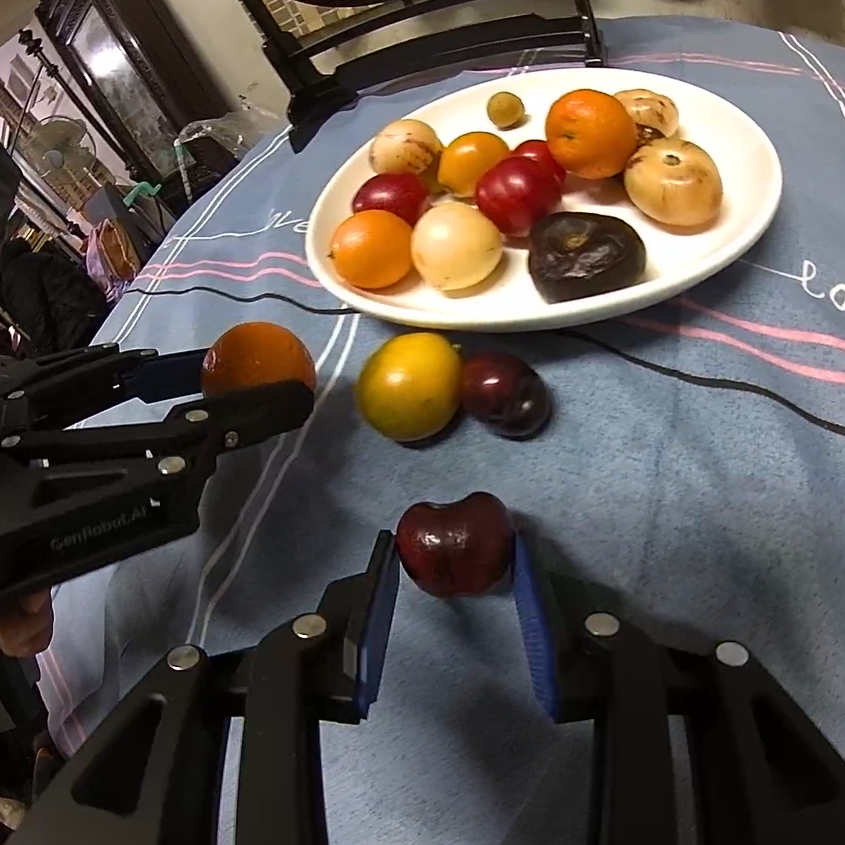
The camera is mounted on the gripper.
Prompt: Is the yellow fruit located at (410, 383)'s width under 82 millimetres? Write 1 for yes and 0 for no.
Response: 1

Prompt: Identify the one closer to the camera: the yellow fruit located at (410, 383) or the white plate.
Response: The yellow fruit.

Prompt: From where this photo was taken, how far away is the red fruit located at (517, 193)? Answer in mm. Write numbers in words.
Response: One hundred sixty-four millimetres.

